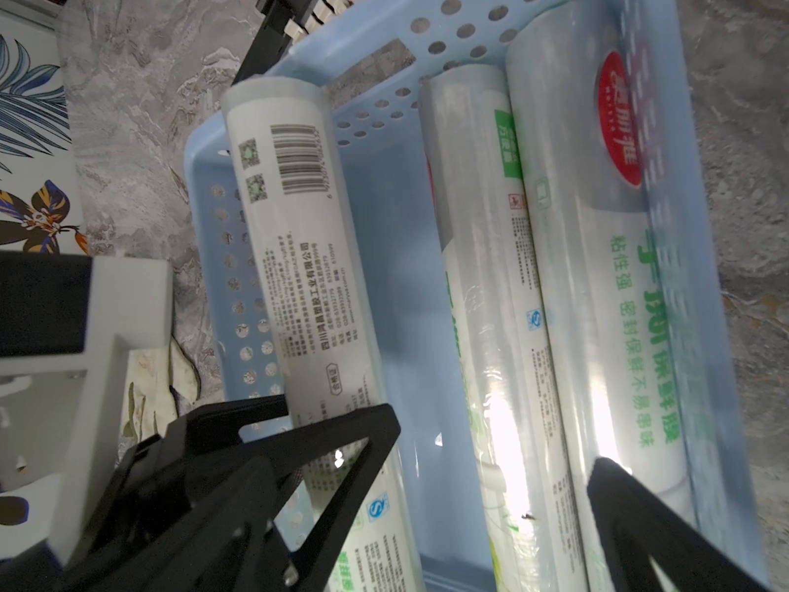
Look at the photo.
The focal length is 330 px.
> you need to point at the light blue basket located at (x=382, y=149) - up or down in your camera picture?
Up
> vertical distance from gripper axis to the roll located at (x=471, y=146) (end-effector frame)? No need to be exact.
74 millimetres up
> Compute the lateral displacement of the roll located at (x=471, y=146) from the center of the fingertips. No need to be exact.
15 millimetres right
> Quick one: lateral offset from the jaws to the light blue basket? No need to be exact.
41 millimetres left
> Need the left-right offset of the green label located at (x=504, y=118) wrt the fingertips. No need to be exact.
31 millimetres right
